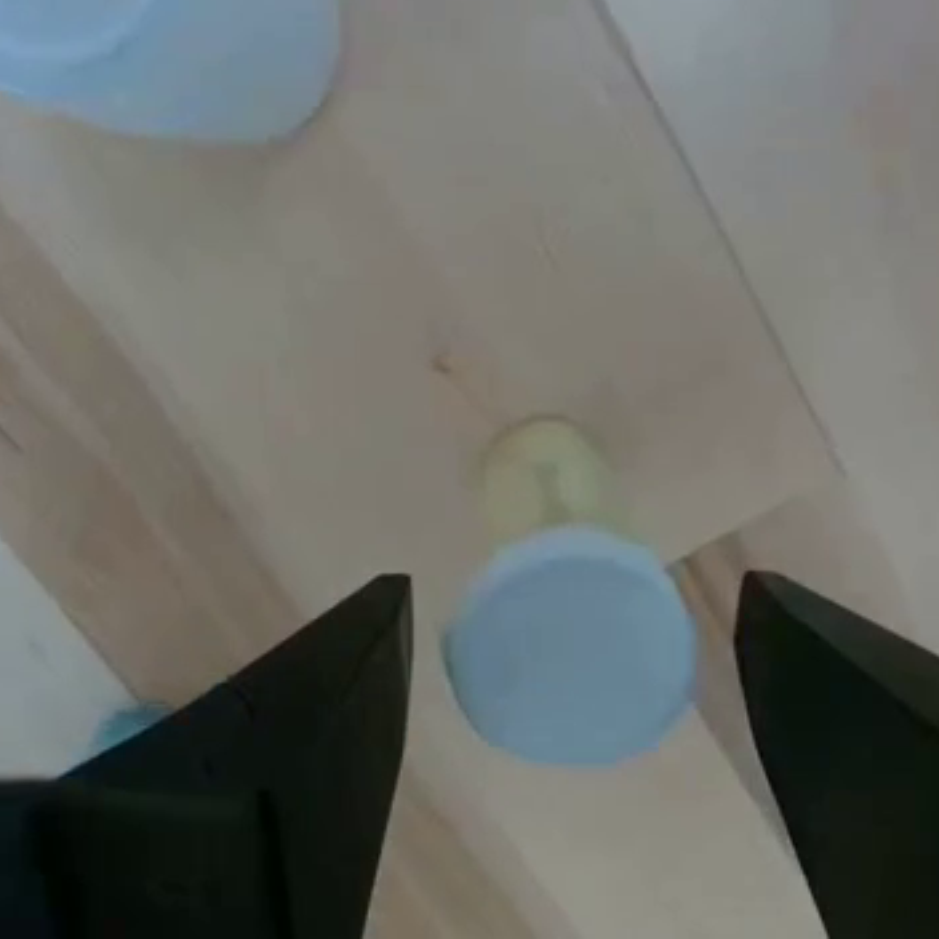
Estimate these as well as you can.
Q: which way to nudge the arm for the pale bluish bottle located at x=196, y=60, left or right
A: left
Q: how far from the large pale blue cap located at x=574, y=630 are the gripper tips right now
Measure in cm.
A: ~1.8 cm
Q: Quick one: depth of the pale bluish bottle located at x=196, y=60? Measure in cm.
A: ~8.6 cm
